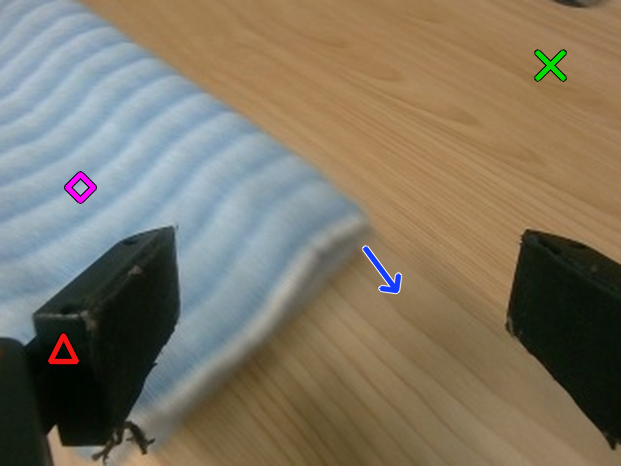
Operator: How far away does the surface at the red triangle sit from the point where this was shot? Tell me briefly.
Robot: 6.3 centimetres from the camera.
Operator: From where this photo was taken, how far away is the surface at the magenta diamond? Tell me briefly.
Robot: It's 19.4 centimetres away.
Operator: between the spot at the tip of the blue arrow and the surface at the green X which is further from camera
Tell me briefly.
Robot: Looks like the surface at the green X.
